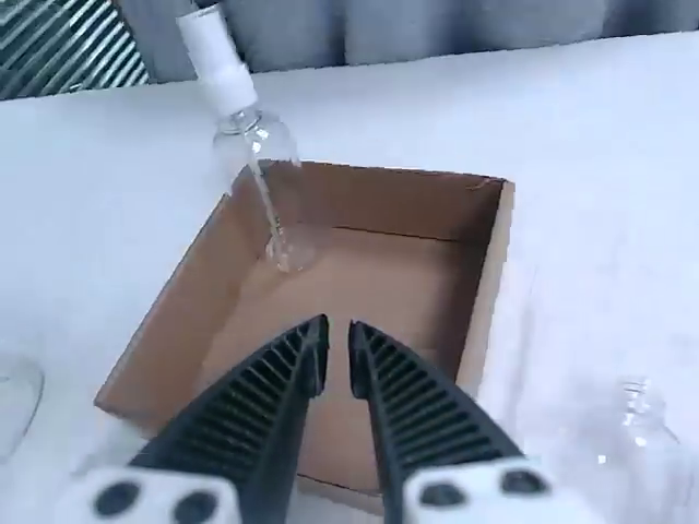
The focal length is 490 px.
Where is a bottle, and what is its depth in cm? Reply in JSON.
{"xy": [253, 142], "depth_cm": 25.6}
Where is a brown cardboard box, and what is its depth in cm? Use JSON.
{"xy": [411, 261], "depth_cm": 33.1}
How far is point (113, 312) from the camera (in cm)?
36.0
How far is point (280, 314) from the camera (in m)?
0.324
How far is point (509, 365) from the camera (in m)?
0.286
